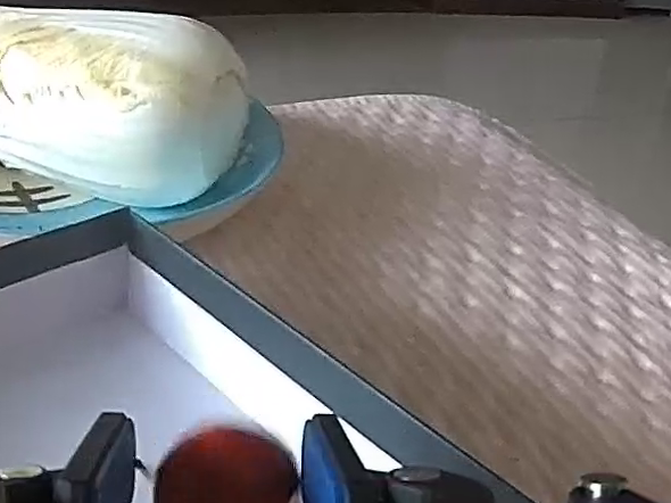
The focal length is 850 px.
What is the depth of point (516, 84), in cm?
217.8
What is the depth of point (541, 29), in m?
2.67
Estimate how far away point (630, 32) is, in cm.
281.6
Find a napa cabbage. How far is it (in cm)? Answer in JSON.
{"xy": [66, 91], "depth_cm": 35.1}
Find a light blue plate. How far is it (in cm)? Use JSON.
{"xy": [224, 195], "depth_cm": 37.4}
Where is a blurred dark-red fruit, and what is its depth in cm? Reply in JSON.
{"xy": [228, 492], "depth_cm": 14.1}
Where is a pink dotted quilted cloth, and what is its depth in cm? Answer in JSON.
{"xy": [510, 252], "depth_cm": 38.9}
